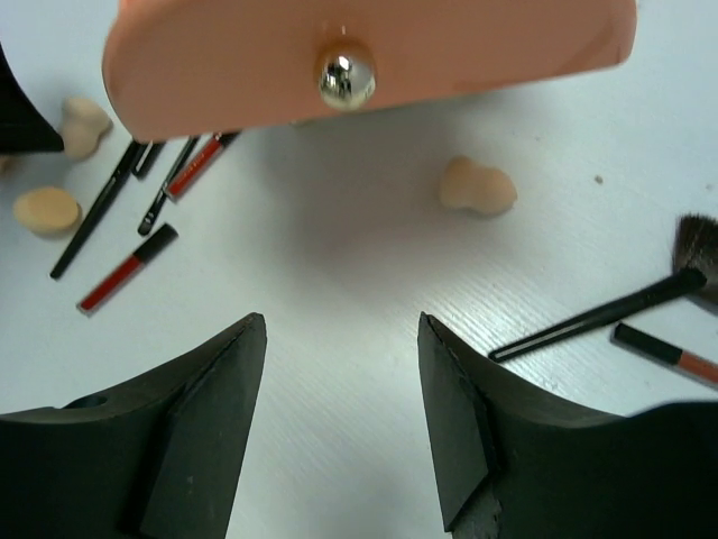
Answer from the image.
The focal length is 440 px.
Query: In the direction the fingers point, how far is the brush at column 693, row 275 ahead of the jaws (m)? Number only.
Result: 0.102
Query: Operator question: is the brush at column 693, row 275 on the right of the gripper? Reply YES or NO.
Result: YES
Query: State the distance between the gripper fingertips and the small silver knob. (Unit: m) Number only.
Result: 0.084
